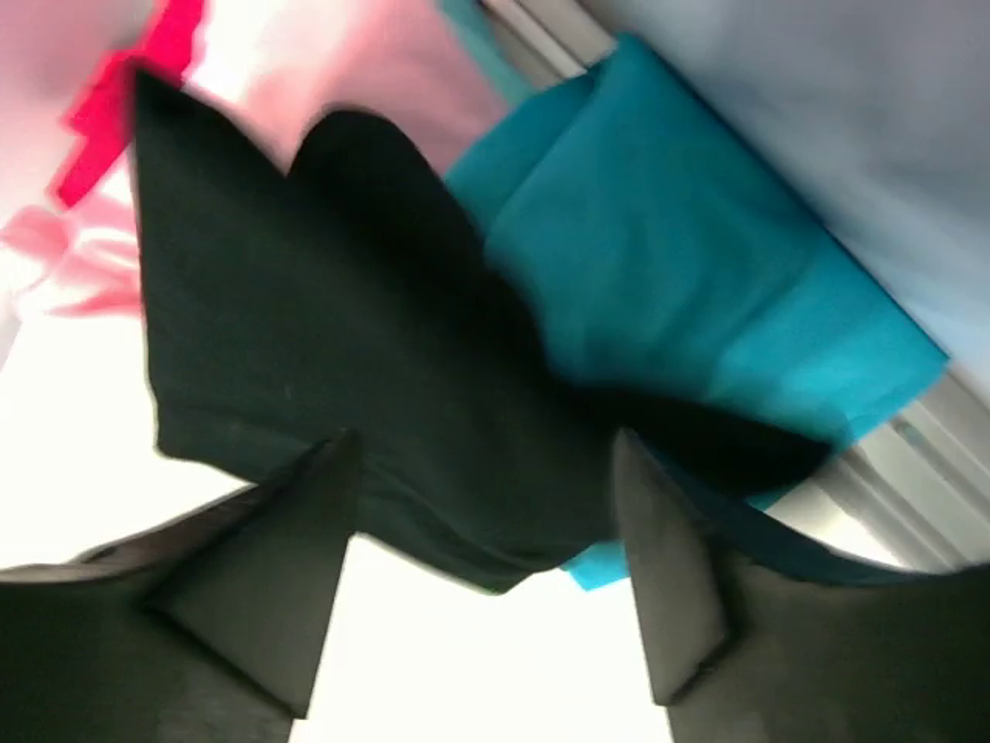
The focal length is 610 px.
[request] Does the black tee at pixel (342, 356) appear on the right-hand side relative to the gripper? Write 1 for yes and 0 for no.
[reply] 0
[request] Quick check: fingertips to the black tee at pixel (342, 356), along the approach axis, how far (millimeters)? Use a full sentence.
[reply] Along the gripper's pointing direction, the black tee at pixel (342, 356) lies ahead of the fingertips by 101 mm.
